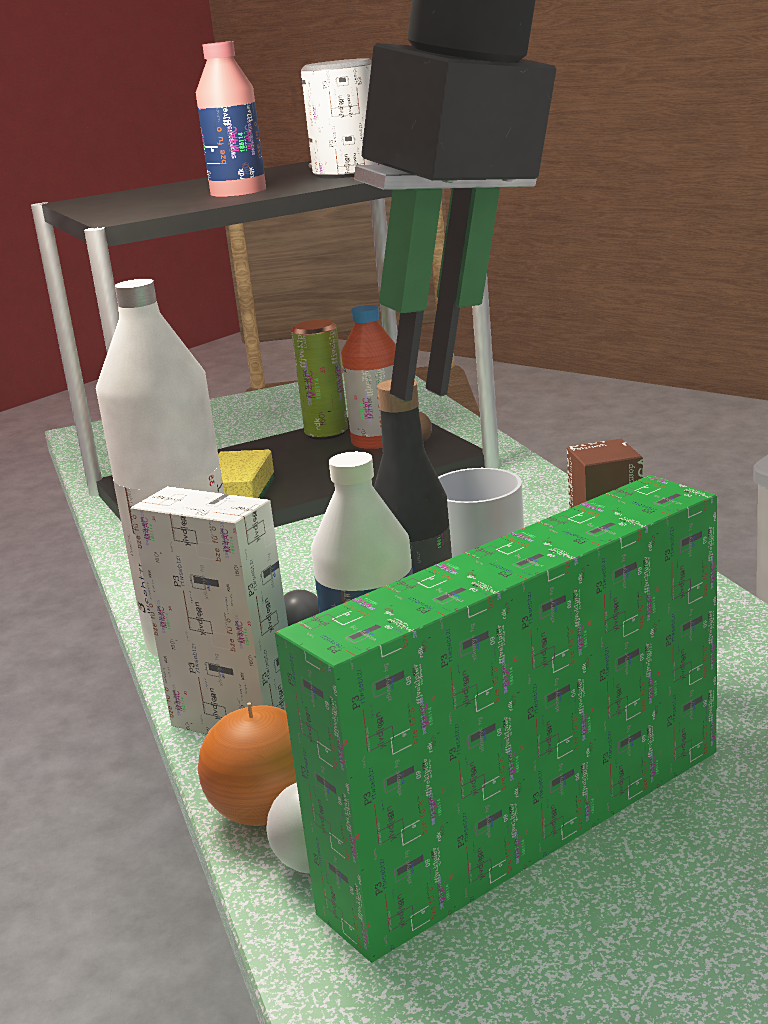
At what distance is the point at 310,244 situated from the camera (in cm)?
244.0

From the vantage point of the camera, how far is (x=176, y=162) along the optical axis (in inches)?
178.69

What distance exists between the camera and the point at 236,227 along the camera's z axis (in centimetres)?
240.9

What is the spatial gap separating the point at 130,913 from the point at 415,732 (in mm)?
1253

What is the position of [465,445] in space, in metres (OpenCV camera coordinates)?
(0.092, -0.075, 1.446)

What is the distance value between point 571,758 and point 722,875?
111mm

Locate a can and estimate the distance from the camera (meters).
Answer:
[320,379], 1.481 meters

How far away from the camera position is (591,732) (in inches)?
30.88

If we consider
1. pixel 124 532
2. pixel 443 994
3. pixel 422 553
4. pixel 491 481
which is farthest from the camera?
pixel 491 481

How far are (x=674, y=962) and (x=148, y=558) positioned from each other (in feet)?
1.475

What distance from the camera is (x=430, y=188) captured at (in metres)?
0.521

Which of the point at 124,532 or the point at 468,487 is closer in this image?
the point at 124,532

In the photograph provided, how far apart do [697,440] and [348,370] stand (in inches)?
81.50

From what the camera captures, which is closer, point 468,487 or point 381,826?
point 381,826

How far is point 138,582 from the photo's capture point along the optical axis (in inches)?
41.86

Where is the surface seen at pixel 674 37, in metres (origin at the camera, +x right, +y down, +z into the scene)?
(0.771, -1.259, 3.381)

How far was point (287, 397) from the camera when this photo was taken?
68.81 inches

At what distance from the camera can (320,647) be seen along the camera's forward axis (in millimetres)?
665
